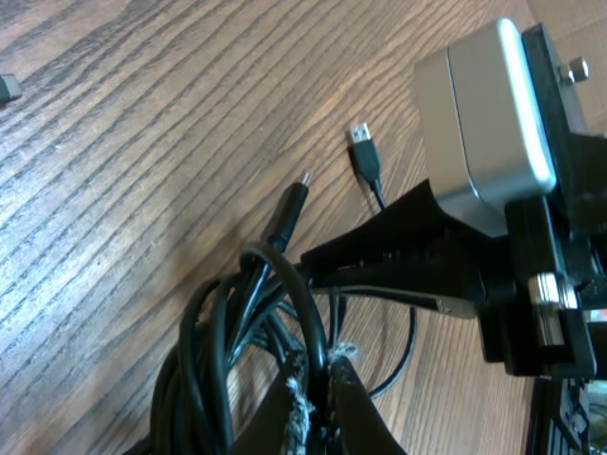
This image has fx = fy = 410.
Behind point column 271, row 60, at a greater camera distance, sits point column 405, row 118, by 9.4 cm.
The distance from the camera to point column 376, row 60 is 33.2 cm.
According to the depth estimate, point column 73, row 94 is 17.2 cm from the camera.
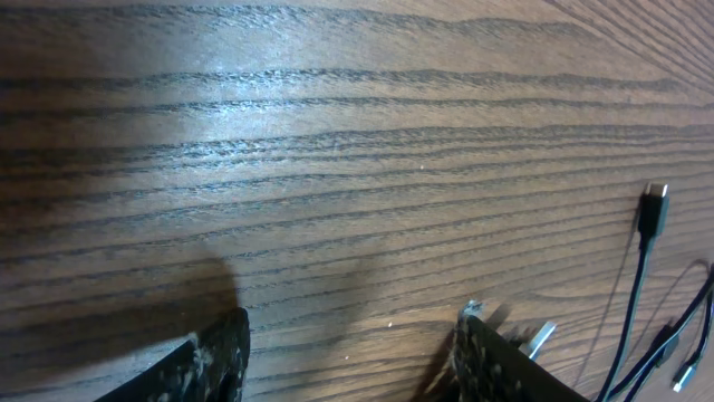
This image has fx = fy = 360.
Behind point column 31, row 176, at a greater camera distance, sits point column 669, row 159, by 15.0 cm.
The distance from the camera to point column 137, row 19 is 7.4 cm.
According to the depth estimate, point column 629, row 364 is 27.9 cm from the camera.
